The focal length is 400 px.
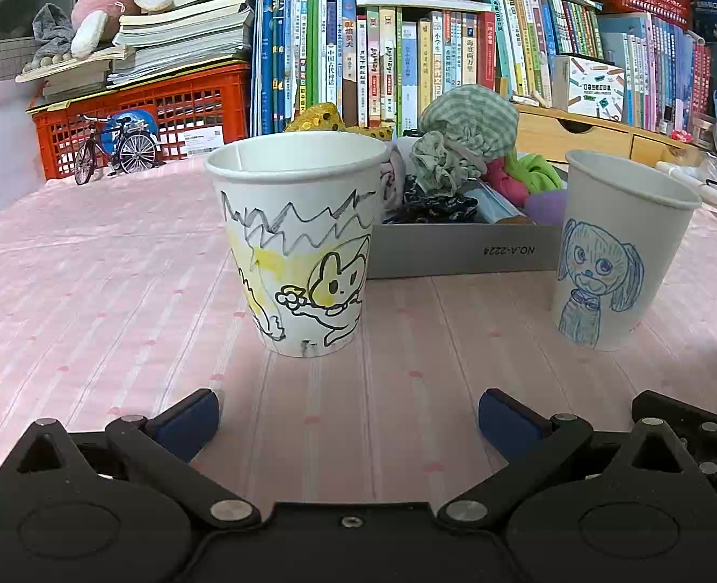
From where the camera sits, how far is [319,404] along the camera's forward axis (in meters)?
0.158

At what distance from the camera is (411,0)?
46.2 centimetres

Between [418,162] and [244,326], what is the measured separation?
170 mm

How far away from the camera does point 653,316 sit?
208mm

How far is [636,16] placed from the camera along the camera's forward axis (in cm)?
45.9

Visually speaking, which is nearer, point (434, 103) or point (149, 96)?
point (434, 103)

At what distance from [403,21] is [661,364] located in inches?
22.57

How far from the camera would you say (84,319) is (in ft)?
0.656

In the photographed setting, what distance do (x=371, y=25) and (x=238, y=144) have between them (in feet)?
1.491

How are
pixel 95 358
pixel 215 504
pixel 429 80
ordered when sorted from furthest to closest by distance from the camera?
pixel 429 80
pixel 95 358
pixel 215 504

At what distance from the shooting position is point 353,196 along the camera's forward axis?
5.66 inches

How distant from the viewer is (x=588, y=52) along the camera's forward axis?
0.522m

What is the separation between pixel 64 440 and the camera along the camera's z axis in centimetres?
7.0

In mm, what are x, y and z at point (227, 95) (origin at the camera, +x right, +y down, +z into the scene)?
(-177, -268, 480)

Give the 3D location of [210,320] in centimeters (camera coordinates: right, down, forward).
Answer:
(-7.9, 1.5, 20.4)

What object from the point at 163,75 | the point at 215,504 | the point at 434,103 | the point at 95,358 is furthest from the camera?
the point at 163,75

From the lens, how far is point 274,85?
1.659 feet

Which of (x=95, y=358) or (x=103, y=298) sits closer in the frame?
(x=95, y=358)

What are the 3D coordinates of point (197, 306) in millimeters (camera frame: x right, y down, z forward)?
(-91, 8, 215)

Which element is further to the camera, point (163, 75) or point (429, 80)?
point (429, 80)

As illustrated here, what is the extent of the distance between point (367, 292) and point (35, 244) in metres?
0.336

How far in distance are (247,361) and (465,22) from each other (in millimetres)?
576

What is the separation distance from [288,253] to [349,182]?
35 millimetres
